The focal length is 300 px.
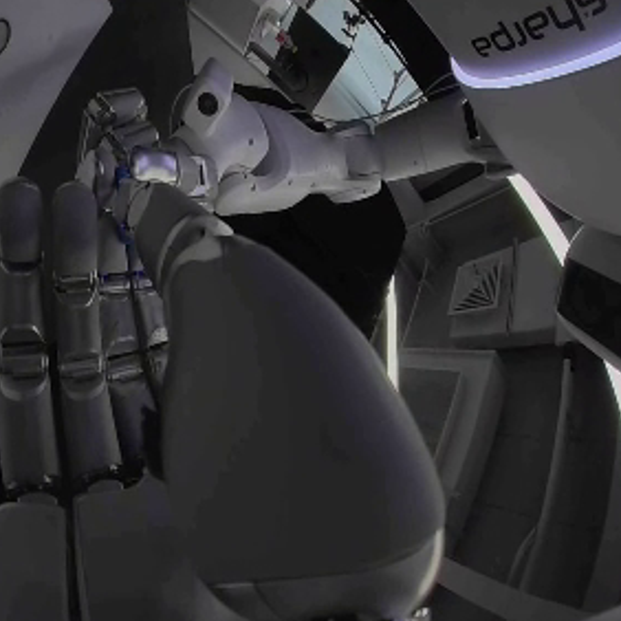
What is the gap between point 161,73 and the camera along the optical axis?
33.8 cm

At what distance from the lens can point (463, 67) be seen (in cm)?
21.4

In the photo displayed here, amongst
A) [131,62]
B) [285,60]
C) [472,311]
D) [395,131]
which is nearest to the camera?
[131,62]

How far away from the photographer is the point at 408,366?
2.624m

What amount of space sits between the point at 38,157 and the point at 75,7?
0.421ft

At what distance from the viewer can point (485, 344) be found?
2.287 metres

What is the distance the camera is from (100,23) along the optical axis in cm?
16.0

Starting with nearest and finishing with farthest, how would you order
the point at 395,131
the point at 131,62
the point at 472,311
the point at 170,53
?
the point at 131,62, the point at 170,53, the point at 395,131, the point at 472,311

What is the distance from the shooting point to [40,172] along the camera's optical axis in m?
0.197

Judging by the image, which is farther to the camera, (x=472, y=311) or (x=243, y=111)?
(x=472, y=311)

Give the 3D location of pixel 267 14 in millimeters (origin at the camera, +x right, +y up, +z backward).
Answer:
(-135, 1180, -1168)

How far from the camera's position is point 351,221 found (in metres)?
1.362

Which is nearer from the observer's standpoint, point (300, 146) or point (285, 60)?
point (300, 146)

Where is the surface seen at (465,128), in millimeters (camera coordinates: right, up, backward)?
(253, 212, -404)

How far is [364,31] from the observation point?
7.498ft

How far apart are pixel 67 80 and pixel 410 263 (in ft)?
10.451

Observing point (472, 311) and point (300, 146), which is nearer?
point (300, 146)

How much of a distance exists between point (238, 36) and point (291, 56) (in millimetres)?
301

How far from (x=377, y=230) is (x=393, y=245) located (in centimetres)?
12.8

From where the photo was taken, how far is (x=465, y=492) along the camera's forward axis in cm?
174.6

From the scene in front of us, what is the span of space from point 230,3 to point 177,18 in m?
1.197

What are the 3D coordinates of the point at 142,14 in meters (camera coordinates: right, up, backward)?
(-0.160, 0.255, -0.209)

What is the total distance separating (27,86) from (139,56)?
176 millimetres
